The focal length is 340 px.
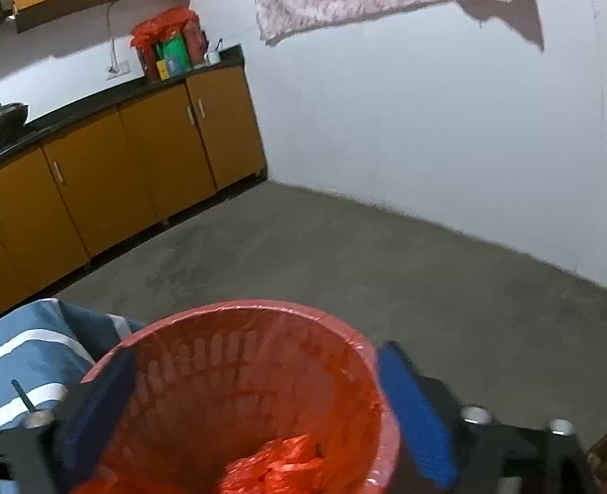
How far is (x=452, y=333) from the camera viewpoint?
85.5cm

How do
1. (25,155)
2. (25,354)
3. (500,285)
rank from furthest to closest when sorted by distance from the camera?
(25,155) → (500,285) → (25,354)

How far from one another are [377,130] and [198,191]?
1004mm

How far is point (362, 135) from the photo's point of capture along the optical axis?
1.382 metres

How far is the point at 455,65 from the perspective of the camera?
0.923 meters

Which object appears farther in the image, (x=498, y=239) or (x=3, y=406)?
(x=498, y=239)

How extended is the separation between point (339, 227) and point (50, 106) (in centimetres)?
179.7

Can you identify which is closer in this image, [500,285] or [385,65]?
[500,285]

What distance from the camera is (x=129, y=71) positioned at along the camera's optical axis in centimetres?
172.9

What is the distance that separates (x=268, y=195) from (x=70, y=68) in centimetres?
148.2

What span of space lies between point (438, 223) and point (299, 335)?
116.2 cm

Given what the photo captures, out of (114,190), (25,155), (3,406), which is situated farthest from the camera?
(114,190)

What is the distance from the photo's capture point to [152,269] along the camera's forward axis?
141.1 cm

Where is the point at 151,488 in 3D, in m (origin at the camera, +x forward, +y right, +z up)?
(0.253, -0.146, -0.248)

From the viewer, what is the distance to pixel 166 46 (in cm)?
165.2

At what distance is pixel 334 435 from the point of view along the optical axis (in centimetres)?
31.8

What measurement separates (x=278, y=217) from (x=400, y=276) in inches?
28.40

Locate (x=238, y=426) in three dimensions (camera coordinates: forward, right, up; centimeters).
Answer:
(38.3, -7.7, -23.0)

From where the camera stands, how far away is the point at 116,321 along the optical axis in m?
0.561

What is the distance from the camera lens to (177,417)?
33.1 cm

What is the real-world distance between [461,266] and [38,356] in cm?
117.5

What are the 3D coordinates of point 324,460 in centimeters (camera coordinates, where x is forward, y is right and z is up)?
(33.2, 3.2, -24.4)

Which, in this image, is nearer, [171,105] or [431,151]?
[431,151]
